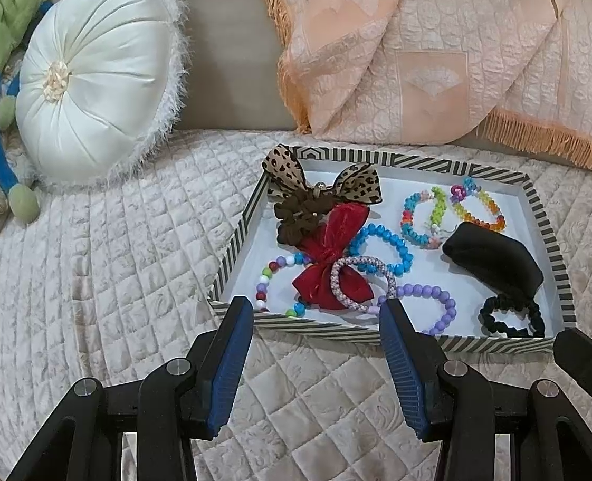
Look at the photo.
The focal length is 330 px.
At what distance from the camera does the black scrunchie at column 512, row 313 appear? approx. 25.7 cm
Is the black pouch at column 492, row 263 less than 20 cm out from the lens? no
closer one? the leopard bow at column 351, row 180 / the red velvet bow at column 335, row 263 the red velvet bow
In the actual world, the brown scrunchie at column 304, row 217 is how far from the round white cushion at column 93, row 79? approx. 37.6 cm
